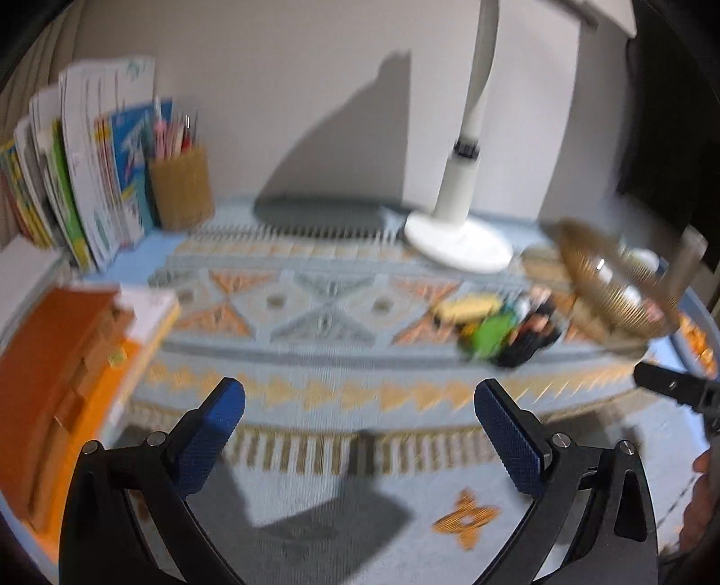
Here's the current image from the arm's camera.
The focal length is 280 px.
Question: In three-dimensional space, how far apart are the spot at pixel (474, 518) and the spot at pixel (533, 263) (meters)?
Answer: about 0.368 m

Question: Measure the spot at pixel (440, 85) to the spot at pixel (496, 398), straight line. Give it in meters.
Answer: about 0.419 m

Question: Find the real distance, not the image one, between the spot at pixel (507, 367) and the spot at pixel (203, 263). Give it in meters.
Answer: about 0.339 m

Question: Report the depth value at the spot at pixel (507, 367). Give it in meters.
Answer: about 0.209 m

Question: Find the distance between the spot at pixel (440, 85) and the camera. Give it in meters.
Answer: about 0.304 m

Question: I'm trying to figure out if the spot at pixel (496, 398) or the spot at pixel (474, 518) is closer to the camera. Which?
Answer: the spot at pixel (496, 398)

